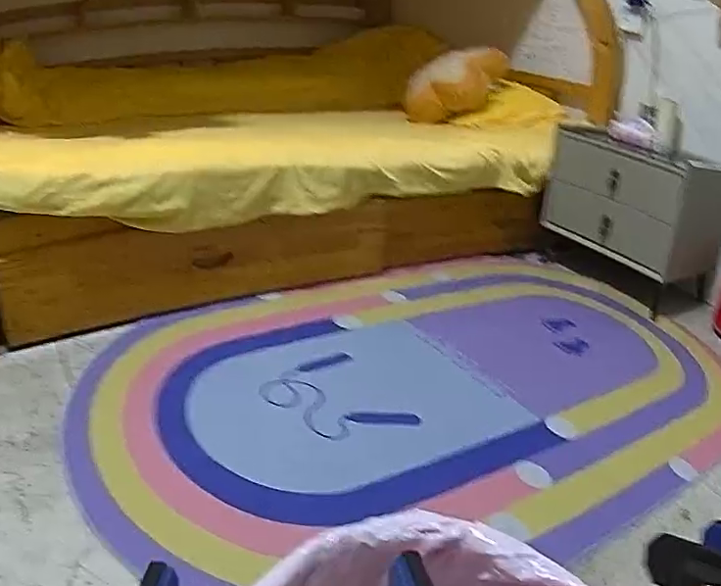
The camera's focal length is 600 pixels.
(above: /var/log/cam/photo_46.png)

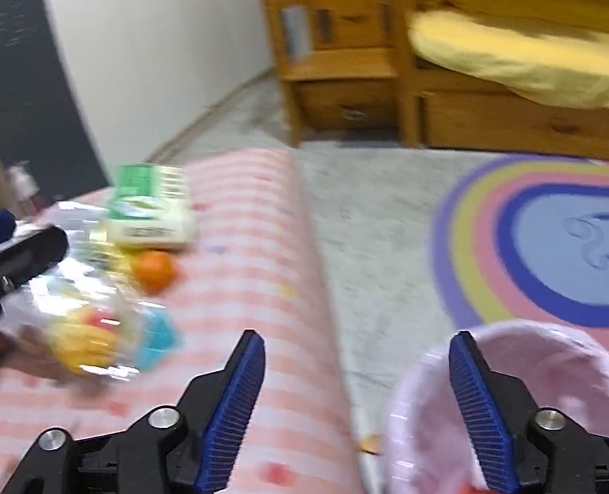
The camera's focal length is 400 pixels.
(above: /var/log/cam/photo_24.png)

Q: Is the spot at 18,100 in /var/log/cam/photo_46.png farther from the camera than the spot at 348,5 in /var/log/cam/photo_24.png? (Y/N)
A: Y
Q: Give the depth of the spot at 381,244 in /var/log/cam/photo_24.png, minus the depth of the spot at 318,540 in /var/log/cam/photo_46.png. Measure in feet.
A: 2.0 feet
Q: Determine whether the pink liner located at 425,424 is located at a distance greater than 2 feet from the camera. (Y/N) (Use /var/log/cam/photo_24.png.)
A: N
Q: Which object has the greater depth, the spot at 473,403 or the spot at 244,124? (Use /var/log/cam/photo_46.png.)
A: The spot at 244,124
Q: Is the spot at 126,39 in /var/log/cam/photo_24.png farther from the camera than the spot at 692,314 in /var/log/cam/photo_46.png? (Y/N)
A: N
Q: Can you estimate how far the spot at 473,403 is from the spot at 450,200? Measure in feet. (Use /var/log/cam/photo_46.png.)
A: Roughly 2.3 feet
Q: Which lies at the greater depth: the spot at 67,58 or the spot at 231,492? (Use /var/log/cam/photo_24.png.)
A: The spot at 67,58
